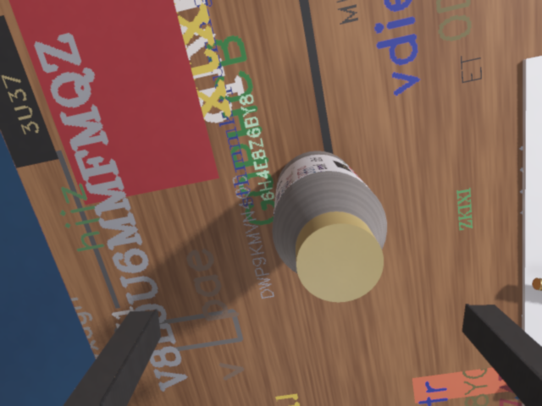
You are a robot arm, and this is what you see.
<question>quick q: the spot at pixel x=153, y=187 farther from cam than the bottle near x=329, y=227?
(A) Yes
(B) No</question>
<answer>(A) Yes</answer>
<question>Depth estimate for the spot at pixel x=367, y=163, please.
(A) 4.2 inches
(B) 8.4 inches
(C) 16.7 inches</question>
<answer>(B) 8.4 inches</answer>
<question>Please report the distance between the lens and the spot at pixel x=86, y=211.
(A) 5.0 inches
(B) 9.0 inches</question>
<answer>(B) 9.0 inches</answer>
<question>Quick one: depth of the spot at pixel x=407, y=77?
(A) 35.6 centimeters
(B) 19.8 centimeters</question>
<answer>(B) 19.8 centimeters</answer>
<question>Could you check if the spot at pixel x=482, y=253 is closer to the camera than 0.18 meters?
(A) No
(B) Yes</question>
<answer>(A) No</answer>
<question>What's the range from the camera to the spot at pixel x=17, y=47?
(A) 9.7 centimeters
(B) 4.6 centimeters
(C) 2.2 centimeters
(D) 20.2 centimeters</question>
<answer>(D) 20.2 centimeters</answer>
